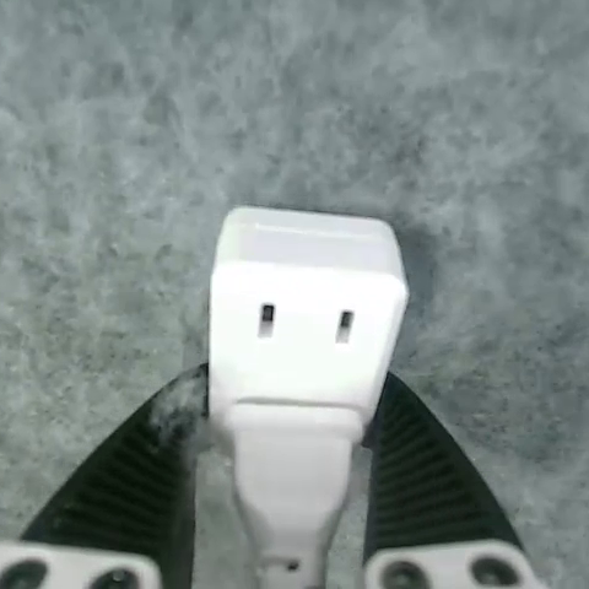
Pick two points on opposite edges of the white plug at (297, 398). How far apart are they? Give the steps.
Actual span ≈ 3.0 cm
Endpoints: (209, 391), (376, 406)
Apparent span = sqrt((376 - 209)^2 + (406 - 391)^2) = 168 px
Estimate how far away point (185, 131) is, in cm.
9.7
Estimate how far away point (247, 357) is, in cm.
9.2
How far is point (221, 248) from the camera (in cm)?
8.7
